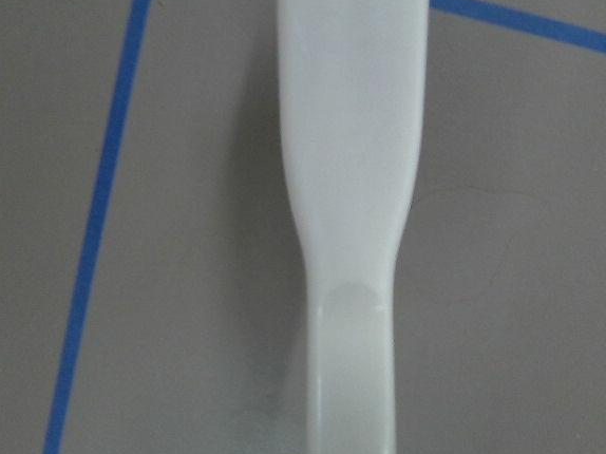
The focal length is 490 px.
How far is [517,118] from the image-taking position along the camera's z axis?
0.891 feet

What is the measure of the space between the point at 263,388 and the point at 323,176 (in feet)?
0.589

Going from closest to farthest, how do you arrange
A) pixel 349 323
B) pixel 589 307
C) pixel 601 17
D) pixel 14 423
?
1. pixel 349 323
2. pixel 601 17
3. pixel 589 307
4. pixel 14 423

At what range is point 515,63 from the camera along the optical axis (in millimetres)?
268

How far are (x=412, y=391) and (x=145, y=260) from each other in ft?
0.583

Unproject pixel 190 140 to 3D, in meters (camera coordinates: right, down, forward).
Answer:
(-0.064, -0.049, 0.279)

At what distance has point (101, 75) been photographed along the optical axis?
276 millimetres

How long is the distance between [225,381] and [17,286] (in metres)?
0.138

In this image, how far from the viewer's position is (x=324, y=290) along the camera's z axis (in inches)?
6.44

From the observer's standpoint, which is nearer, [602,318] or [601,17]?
[601,17]

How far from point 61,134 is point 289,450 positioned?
0.232 metres

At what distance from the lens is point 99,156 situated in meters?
0.282

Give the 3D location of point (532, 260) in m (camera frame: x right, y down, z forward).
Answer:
(0.132, 0.019, 0.282)

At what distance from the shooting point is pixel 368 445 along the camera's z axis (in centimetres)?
16.0

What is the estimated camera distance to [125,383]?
0.982 ft

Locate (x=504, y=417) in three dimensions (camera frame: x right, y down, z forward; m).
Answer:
(0.121, 0.115, 0.294)

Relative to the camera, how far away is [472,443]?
297 mm

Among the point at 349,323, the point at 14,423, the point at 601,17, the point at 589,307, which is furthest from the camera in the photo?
the point at 14,423

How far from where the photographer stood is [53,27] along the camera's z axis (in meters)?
0.273

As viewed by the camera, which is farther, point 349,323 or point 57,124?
point 57,124

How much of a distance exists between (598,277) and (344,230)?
19.9 cm

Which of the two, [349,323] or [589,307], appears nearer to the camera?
[349,323]

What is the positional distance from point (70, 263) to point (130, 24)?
14.2cm
